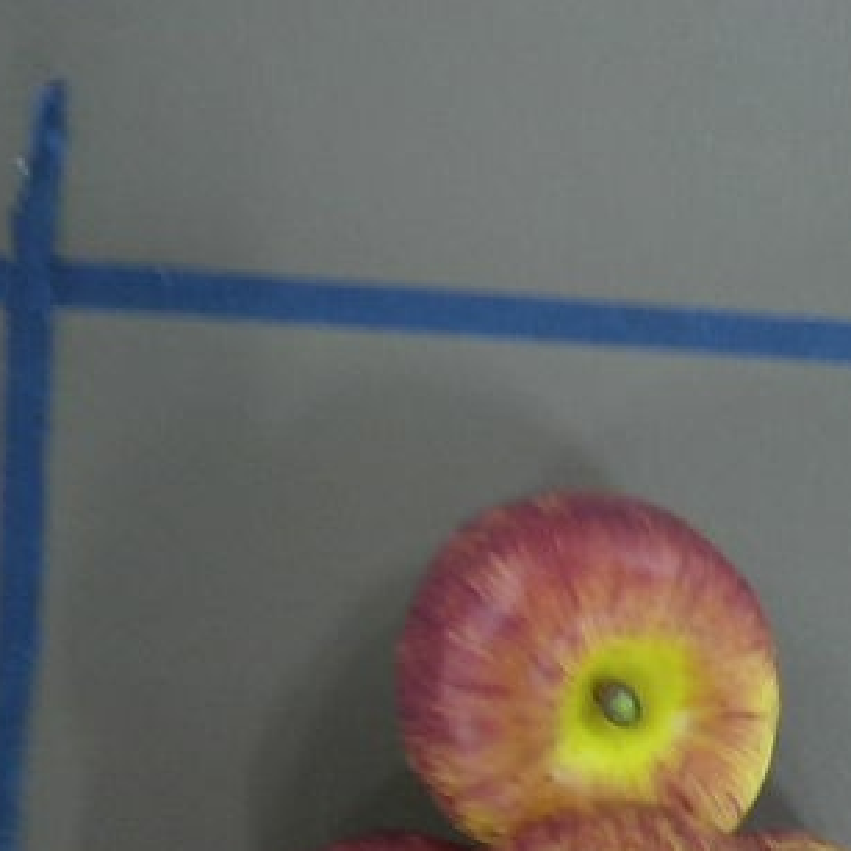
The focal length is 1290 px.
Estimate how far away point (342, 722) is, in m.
0.270
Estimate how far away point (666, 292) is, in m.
0.283
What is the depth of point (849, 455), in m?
0.289
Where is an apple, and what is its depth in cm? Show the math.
Position in the image: (583, 650)
Edges: (400, 674), (771, 652)
Span in the image = sqrt((771 - 400)^2 + (674 - 652)^2) = 372 px
Physical span: about 6.7 cm
Depth = focal length * physical span / span in the image = 1290 * 6.7 / 372 = 23.2 cm
